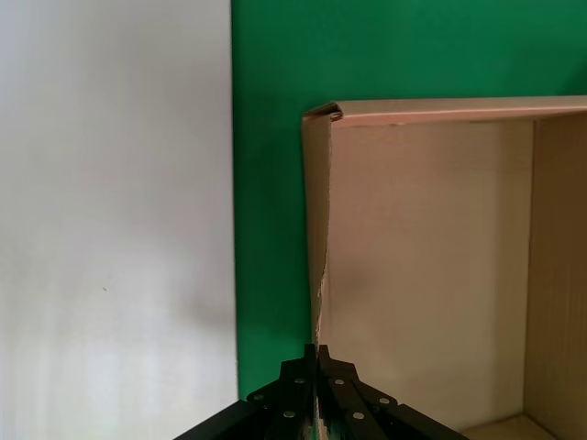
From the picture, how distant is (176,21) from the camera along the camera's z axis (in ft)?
0.618

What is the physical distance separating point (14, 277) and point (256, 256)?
126mm

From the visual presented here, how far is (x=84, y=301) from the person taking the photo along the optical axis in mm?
193

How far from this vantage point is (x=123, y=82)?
0.611 ft

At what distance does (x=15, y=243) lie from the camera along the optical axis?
0.598 feet

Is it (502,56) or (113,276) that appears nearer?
(113,276)

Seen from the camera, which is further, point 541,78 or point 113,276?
point 541,78

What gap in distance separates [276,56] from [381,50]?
6.5 cm

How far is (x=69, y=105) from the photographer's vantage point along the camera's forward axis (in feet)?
0.595

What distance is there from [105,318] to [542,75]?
32.0 cm

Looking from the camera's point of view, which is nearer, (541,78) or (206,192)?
(206,192)

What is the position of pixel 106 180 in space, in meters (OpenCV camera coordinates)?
(-0.100, -0.022, 0.189)

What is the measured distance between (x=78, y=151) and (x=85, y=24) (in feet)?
0.210

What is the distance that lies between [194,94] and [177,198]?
0.188 feet

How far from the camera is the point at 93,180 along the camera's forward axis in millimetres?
188

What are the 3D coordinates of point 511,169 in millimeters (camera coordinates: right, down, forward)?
(150, -37, 248)

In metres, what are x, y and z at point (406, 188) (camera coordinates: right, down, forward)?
(0.071, -0.022, 0.228)

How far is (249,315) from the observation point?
0.709 ft

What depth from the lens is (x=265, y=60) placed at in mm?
202

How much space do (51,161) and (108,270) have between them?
0.063m

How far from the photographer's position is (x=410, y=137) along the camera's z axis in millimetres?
224
